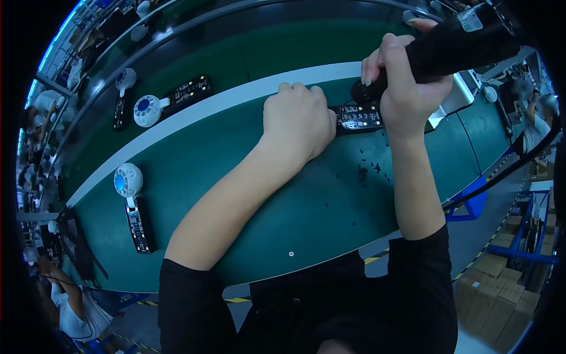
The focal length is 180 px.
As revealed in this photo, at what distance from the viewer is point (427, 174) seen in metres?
0.176

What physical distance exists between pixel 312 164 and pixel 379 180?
120mm

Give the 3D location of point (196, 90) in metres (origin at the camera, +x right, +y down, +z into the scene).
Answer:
(-0.175, -0.167, 0.266)

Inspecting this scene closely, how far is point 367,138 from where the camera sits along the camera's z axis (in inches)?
11.34

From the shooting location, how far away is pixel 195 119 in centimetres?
27.6

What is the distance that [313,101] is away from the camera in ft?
0.658

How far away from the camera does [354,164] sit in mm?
286

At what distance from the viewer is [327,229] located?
283 millimetres

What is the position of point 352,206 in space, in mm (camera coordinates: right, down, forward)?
(99, 40, 286)

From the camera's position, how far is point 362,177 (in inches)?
11.28

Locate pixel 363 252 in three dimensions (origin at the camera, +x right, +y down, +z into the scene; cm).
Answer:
(42.0, 41.4, 96.2)

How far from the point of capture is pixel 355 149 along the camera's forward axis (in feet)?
0.940

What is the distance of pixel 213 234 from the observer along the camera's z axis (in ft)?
0.647

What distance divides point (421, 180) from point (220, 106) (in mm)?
329
